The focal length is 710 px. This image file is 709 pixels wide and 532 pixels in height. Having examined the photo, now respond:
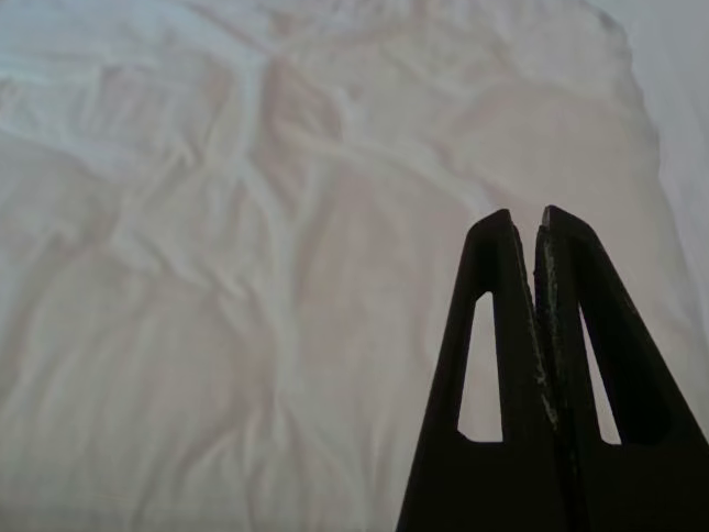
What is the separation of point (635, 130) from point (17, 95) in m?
0.553

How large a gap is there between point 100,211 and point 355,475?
0.947ft

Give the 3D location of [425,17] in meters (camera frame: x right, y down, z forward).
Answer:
(0.079, -0.273, 0.773)

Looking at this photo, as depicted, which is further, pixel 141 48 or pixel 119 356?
pixel 141 48

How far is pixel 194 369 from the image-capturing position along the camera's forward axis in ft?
1.492

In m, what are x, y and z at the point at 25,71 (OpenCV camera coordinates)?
(-0.298, -0.180, 0.715)

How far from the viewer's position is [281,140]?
0.616m

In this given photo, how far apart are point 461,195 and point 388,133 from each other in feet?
0.336

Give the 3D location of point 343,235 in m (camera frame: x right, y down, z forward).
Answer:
(-0.006, -0.022, 0.527)

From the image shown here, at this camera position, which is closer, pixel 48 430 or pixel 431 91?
pixel 48 430

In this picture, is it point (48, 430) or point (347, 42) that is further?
point (347, 42)

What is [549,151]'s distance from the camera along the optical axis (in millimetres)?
590

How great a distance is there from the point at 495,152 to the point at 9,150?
0.393 meters

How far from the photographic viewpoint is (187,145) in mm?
617

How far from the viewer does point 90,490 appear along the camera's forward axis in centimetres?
42.3

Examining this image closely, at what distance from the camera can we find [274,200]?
56.0 cm

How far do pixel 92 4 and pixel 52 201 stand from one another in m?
0.338

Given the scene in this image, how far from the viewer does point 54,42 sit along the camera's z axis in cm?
75.5

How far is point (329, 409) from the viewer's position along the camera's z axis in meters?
0.432

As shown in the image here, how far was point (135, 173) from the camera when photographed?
0.594 m

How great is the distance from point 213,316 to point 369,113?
0.831 ft
